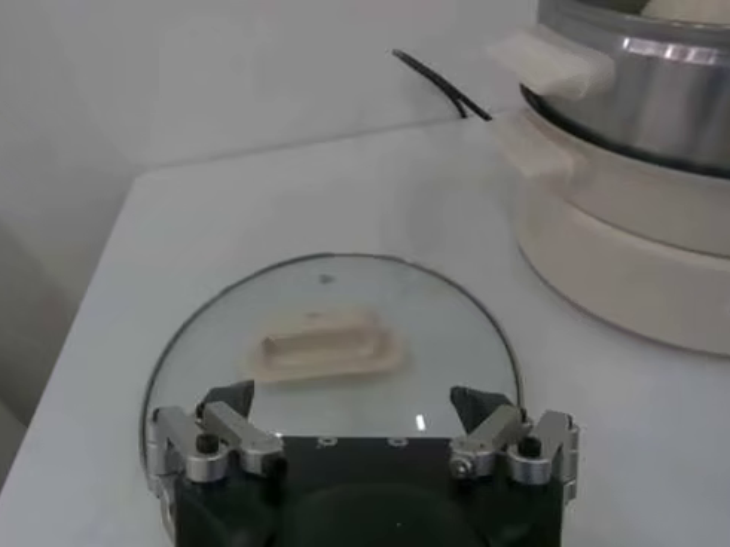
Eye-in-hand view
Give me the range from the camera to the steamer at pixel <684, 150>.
It's 28.5 centimeters away.
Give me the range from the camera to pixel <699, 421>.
It's 33.2 centimeters away.
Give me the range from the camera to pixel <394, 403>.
It's 35.4 centimeters away.
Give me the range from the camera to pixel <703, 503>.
It's 29.6 centimeters away.
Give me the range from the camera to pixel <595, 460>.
It's 31.9 centimeters away.
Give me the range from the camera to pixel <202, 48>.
It's 56.1 centimeters away.
